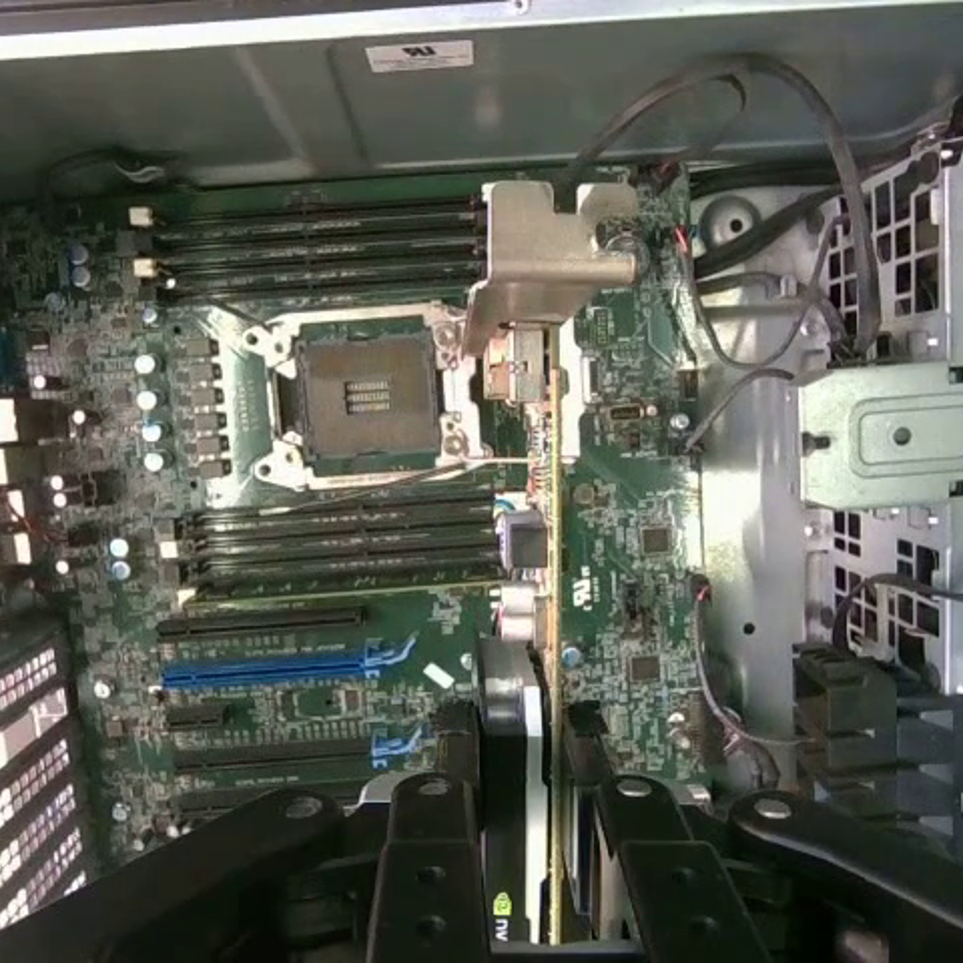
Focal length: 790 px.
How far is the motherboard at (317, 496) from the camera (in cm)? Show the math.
Physical span ≈ 28.8 cm
Edges: (18, 539), (687, 445)
Apparent span = √((687 - 18)² + (539 - 445)²) = 676 px
Depth = focal length · physical span / apparent span = 790 · 28.8 / 676 = 33.7 cm
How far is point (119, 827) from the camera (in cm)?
36.0
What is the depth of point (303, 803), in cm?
10.0
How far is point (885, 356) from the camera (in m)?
0.290
